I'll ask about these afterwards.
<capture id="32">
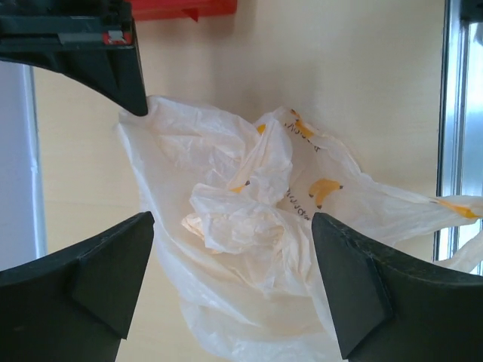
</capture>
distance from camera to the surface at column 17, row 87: 23.2 inches
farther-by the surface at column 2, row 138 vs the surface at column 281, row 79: 6.9 inches
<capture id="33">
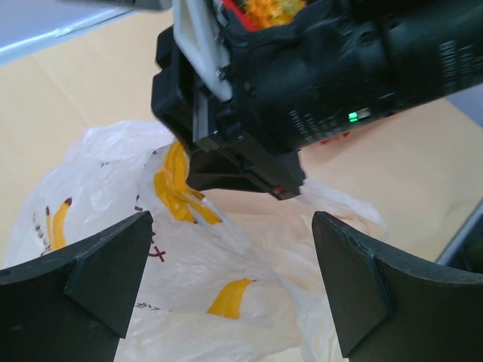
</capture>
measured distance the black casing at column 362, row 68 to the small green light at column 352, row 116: 0.8 inches
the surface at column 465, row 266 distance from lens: 17.3 inches
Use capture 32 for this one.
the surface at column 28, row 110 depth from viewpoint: 23.2 inches
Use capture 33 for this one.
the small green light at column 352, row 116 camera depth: 4.8 inches
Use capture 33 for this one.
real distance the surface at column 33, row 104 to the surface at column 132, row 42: 8.0 inches
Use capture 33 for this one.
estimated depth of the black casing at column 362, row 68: 4.3 inches
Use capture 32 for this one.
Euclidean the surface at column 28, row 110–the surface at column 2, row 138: 2.9 inches
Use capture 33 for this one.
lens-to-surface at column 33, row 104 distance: 18.1 inches
